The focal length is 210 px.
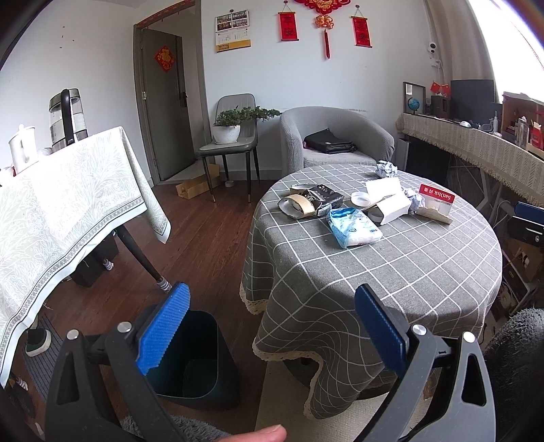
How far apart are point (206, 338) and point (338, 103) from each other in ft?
5.945

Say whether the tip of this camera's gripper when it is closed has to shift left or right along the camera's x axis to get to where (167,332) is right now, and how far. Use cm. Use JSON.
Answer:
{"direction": "left", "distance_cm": 4.7}

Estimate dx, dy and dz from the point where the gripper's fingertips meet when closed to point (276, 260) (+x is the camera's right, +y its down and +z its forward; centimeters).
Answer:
(0.8, 0.9, 12.4)

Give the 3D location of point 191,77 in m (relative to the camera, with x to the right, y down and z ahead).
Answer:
(-1.093, -2.061, 2.213)

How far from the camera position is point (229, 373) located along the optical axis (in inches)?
16.06

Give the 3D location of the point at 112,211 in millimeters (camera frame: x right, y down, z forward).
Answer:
(-460, -40, 481)

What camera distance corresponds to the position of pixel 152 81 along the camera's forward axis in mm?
1720

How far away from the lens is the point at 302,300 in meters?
0.225

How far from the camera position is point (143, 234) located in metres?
1.299

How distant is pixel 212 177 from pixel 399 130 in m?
1.772

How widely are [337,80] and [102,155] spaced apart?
1.719 metres

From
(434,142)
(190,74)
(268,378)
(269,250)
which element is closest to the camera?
(269,250)

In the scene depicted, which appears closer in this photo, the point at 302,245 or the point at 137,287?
the point at 302,245

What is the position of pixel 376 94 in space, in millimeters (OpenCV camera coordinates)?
(908, -1117, 1348)

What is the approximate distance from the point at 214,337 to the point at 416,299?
50.0cm

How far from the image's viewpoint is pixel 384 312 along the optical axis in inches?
3.02

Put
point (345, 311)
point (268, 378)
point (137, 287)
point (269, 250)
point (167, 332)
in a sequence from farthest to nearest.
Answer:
point (137, 287) → point (268, 378) → point (269, 250) → point (345, 311) → point (167, 332)

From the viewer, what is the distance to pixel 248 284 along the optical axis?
0.384m

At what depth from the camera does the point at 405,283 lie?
0.613 feet

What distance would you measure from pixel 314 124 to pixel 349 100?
1.345 ft

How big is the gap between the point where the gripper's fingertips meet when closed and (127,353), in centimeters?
9.5

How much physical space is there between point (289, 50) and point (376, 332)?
1925mm

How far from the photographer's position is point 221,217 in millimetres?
1414

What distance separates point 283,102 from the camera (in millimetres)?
1541

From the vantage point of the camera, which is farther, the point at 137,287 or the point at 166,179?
the point at 166,179

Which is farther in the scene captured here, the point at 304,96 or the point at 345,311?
the point at 304,96

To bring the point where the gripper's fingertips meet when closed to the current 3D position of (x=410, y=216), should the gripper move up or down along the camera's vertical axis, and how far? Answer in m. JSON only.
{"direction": "up", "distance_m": 0.049}
